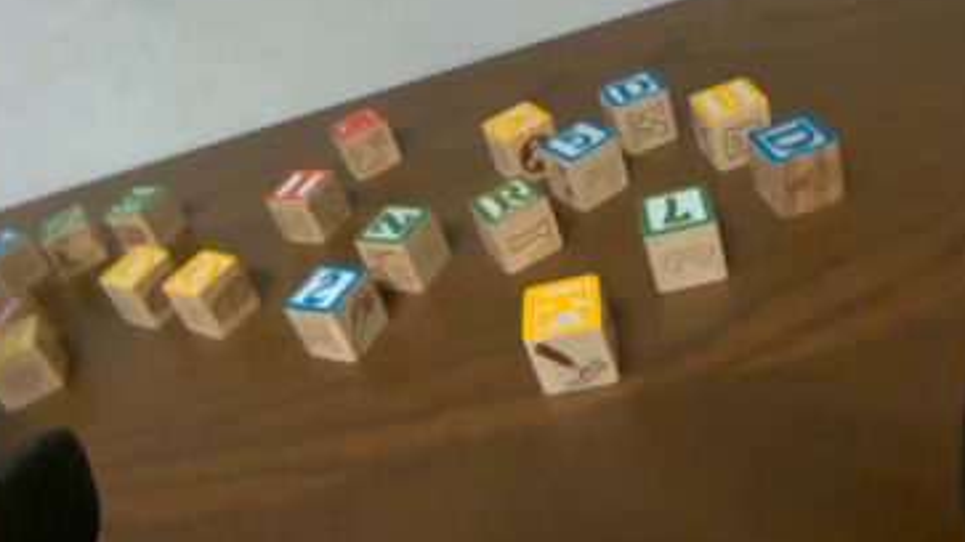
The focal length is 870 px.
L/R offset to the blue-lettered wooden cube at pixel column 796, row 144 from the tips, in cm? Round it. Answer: 12 cm to the right.
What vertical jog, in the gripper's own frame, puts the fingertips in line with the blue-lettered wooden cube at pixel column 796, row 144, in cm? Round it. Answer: 7 cm down.
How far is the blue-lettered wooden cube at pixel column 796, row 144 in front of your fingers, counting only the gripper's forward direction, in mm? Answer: Approximately 273 mm.
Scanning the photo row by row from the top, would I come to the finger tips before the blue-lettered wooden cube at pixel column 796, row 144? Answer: No.
